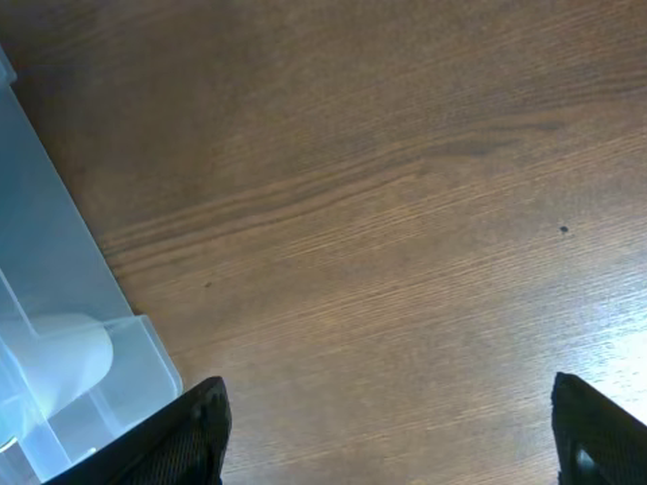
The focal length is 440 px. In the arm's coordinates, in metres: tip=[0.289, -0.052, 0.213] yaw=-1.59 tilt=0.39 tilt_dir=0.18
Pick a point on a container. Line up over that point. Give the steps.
Container: pixel (31, 275)
Where the gripper would land: (407, 274)
Gap right in the picture ≈ -0.296 m
Gap up in the picture ≈ -0.006 m
Picture right, in the arm's axes = (cos(yaw), sin(yaw)) = (cos(-1.59), sin(-1.59)) = (-0.019, -1.000)
Picture up, in the arm's axes = (-sin(yaw), cos(yaw)) = (1.000, -0.019)
Move = gap right × picture right + gap up × picture up = -0.296 × (-0.019, -1.000) + (-0.006) × (1.000, -0.019) = (0.000, 0.296) m
Target = tip + move = (0.289, -0.052) + (0.000, 0.296) = (0.289, 0.244) m
Distance to move = √(0.000² + 0.296²) = 0.296 m
Lined up before the move (within 0.02 m)? 0.296 ≥ 0.02, so no
